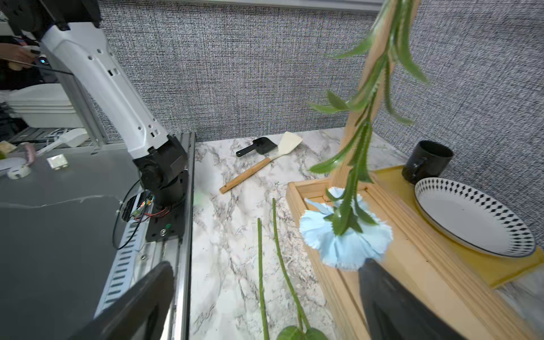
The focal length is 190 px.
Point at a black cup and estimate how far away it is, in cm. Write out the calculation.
Pixel: (429, 158)
Edges: (412, 183), (439, 143)
Span in pixels = sqrt((439 - 412)^2 + (183 - 143)^2) = 48 px
Real span ≈ 12.8 cm
Distance from the camera = focal length * real span / span in pixels = 190 * 12.8 / 48 = 50.7 cm
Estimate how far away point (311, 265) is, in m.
0.364
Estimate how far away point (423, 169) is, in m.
0.509
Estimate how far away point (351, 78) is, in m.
0.761
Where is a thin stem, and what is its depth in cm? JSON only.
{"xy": [295, 298], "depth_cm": 31.7}
